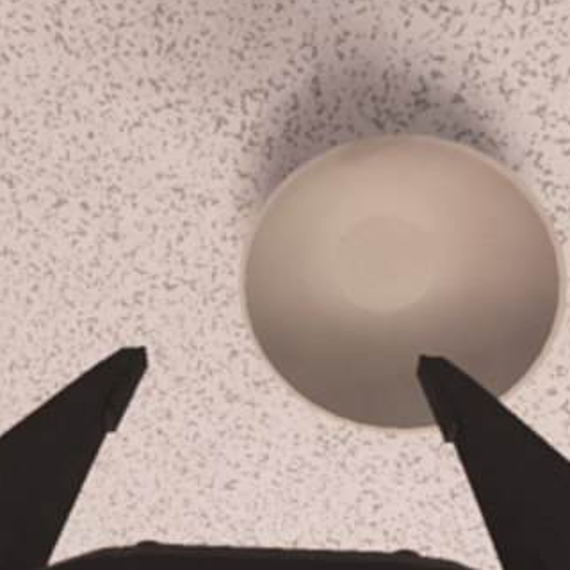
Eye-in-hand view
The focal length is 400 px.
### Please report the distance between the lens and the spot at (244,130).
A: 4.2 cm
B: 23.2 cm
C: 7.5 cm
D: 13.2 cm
B

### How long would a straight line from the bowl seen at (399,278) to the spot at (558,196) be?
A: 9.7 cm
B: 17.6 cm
A

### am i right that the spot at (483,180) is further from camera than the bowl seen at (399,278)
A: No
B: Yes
A

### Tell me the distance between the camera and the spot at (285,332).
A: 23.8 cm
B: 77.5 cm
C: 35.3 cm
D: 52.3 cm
A

